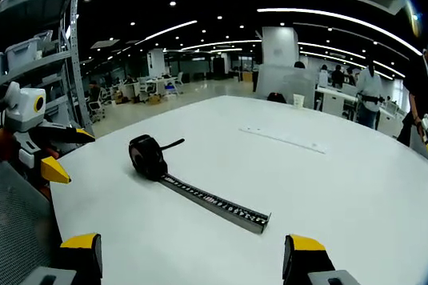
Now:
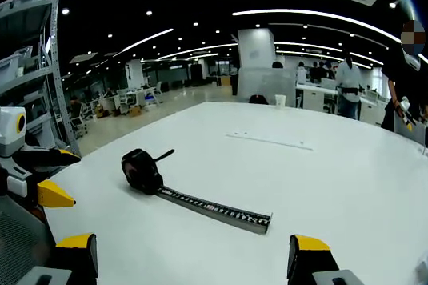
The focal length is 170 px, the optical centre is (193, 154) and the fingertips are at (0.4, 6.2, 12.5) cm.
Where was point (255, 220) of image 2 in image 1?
[253, 218]
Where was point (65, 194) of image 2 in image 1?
[63, 172]
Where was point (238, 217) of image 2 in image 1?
[236, 213]
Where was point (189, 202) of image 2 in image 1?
[189, 192]
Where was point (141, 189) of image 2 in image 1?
[145, 174]
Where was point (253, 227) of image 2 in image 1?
[249, 225]
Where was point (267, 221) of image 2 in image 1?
[264, 220]
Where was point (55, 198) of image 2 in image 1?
[54, 174]
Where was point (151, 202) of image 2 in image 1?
[153, 188]
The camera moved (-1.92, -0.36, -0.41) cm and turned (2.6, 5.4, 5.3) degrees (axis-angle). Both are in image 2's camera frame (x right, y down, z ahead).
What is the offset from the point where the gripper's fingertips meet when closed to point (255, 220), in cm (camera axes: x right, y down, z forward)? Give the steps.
In image 1: (253, 218)
Lens distortion: large, but it mostly cancels out here
With the camera's turn undone = (253, 218) rotated by (-2.6, -5.4, -5.3) degrees = (242, 220)
Parallax in x = 242 − 255 = -13 px
Pixels from centre = 242 − 193 = 49 px
Depth = (focal length × move right − pixels from centre × move ahead) / parallax = (170 × (-1.92) − 49 × (-0.41)) / (-13) = (-326.4 − (-20.09)) / (-13) = -306.31 / (-13) = 23.6 cm
Right of the camera ≈ 9.5 cm
Down from the camera ≈ 10.1 cm
From the fingertips = (right, down, depth) − fingertips = (9.5, 10.1, 23.6) − (0.4, 6.2, 12.5) = (9.1, 3.9, 11.1) cm
If I closed now, would that point be between the fingertips? no
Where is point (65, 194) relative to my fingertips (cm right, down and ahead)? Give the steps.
In image 1: (63, 172)
Lens distortion: large, but it mostly cancels out here
With the camera's turn undone = (63, 172) rotated by (-2.6, -5.4, -5.3) degrees = (37, 195)
Parallax in x = 37 − 65 = -28 px
Pixels from centre = 37 − 193 = -156 px
Depth = (focal length × move right − pixels from centre × move ahead) / parallax = (170 × (-1.92) − (-156) × (-0.41)) / (-28) = (-326.4 − 63.96) / (-28) = -390.36 / (-28) = 13.9 cm
Right of the camera ≈ -13.7 cm
Down from the camera ≈ 4.2 cm
From the fingertips = (right, down, depth) − fingertips = (-13.7, 4.2, 13.9) − (0.4, 6.2, 12.5) = (-14.1, -2.0, 1.4) cm
If I closed now, would that point be between the fingertips? no
